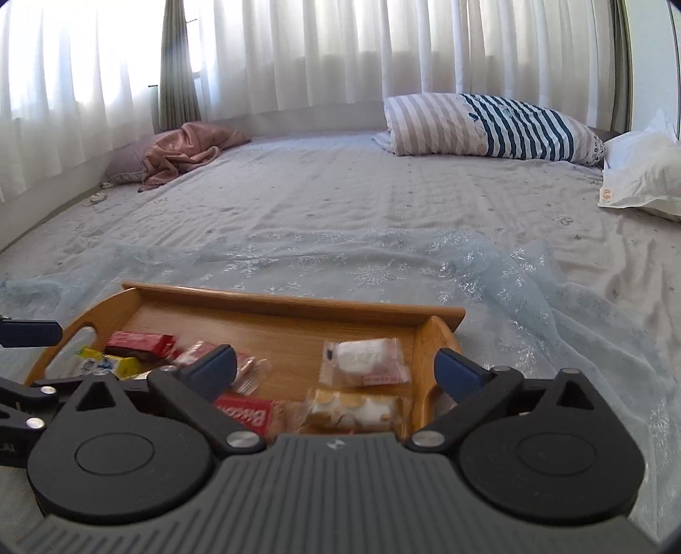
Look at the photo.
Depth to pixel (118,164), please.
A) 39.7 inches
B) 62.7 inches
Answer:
A
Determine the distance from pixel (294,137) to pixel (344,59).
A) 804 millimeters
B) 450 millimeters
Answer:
B
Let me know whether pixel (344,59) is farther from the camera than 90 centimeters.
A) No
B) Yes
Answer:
B
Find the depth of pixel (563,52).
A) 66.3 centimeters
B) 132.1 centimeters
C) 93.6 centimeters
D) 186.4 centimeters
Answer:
C
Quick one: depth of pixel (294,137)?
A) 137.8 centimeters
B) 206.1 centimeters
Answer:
A
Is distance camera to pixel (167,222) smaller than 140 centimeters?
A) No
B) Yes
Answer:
B
